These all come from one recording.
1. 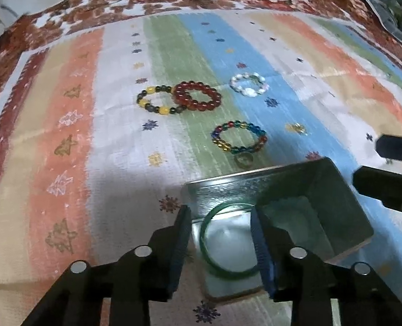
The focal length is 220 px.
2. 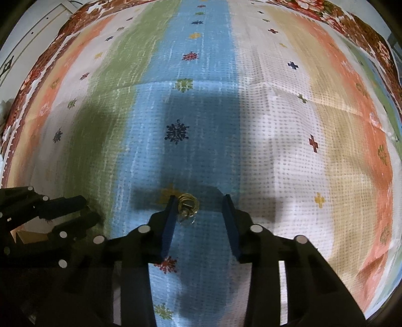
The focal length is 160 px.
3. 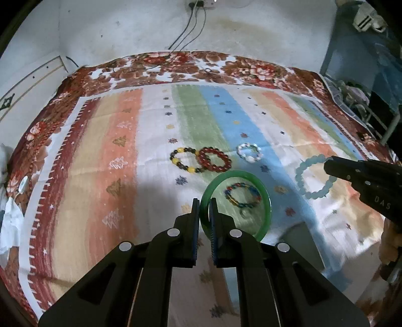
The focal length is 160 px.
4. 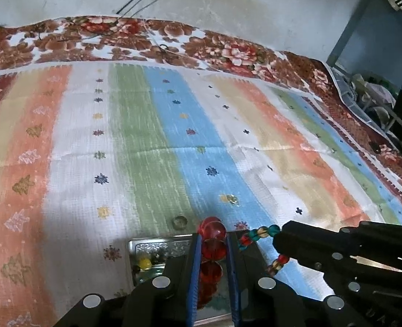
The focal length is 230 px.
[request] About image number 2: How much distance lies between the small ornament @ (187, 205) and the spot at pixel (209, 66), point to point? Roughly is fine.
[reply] 16 centimeters
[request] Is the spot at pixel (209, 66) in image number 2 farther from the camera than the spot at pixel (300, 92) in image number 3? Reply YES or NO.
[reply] NO
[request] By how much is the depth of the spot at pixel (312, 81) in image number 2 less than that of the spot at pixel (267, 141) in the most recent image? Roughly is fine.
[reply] 39 centimeters
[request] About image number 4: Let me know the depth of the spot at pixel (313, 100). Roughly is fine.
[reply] 101 centimeters
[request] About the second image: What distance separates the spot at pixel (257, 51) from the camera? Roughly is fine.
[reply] 16 centimeters
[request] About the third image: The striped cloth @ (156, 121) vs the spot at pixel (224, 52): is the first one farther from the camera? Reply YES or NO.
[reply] NO
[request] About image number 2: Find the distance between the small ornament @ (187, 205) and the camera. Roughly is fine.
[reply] 12 centimeters
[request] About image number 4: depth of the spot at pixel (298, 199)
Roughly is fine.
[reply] 41 centimeters
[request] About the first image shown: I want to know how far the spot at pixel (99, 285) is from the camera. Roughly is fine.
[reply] 7 centimeters
